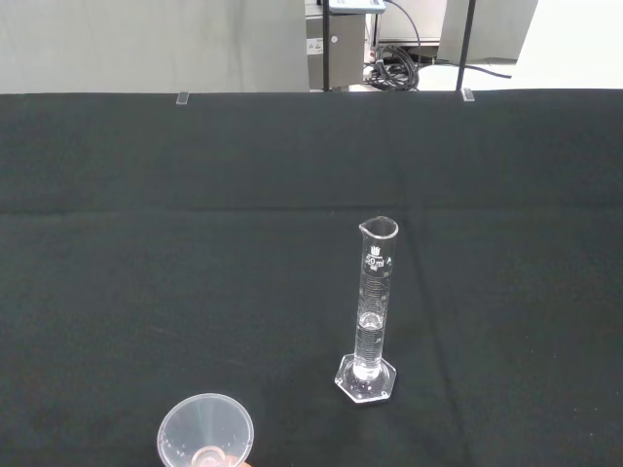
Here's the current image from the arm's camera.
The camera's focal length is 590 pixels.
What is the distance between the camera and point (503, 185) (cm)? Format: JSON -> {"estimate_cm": 84.9}
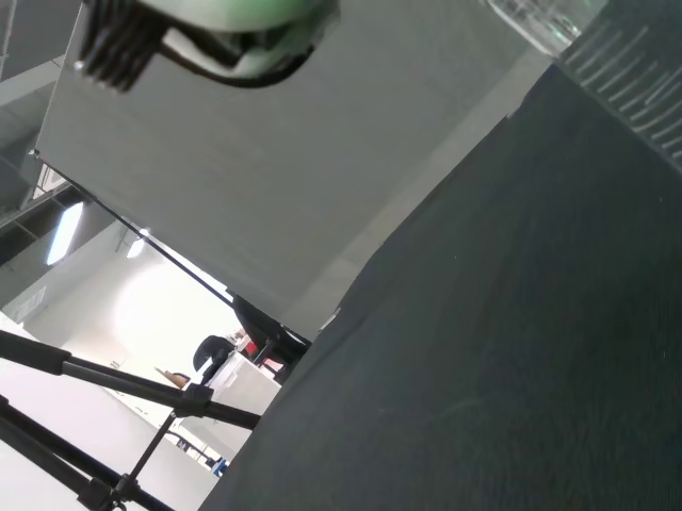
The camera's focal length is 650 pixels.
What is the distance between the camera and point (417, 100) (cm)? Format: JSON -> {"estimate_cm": 175.6}
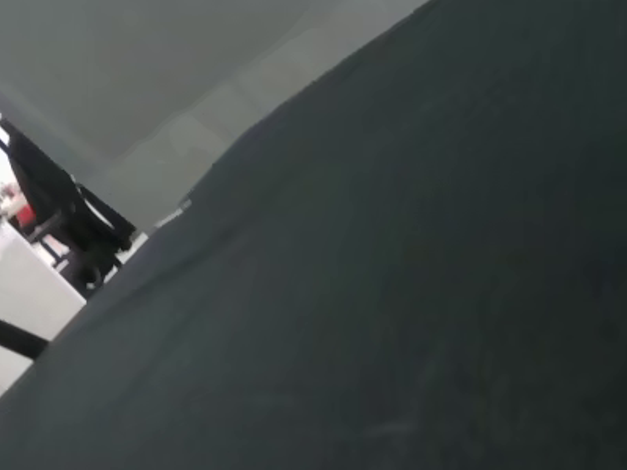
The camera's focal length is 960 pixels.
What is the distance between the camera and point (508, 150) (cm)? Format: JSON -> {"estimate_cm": 35.8}
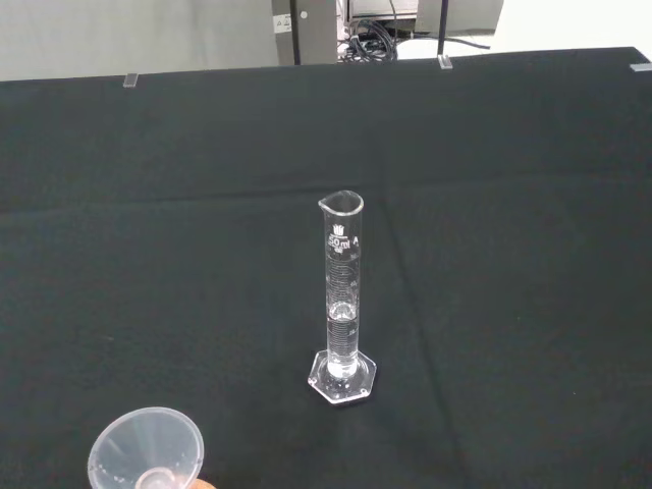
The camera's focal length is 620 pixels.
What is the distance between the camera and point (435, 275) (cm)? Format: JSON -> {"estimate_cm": 65.0}
